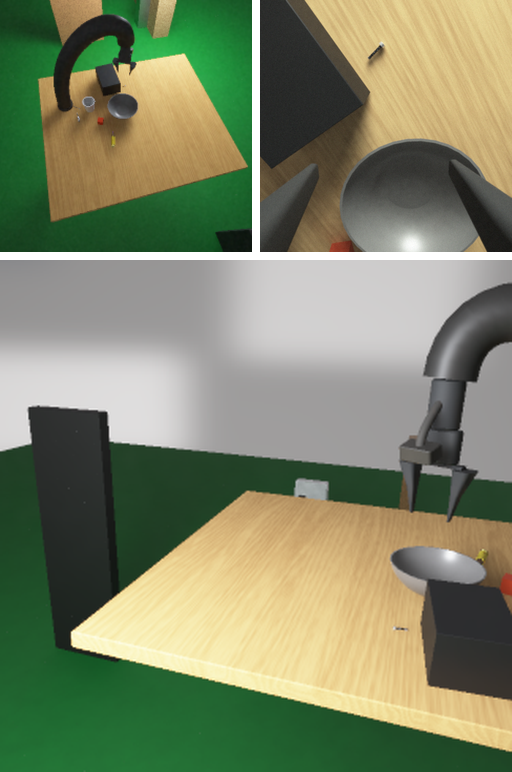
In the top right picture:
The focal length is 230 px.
In the wrist camera image, what side-to-side and up-down translation aligns the tool tip with the bolt?
=> left 6 mm / up 55 mm
relative position of the bowl wrt fingertips in gripper coords
=> right 35 mm / down 146 mm / forward 174 mm
Work out how much the end effector should move sideways and vertically to point at the box @ column 300, row 80.
=> left 70 mm / up 30 mm
Going 50 mm along the direction the fingers point: short of the box @ column 300, row 80 still?
=> yes
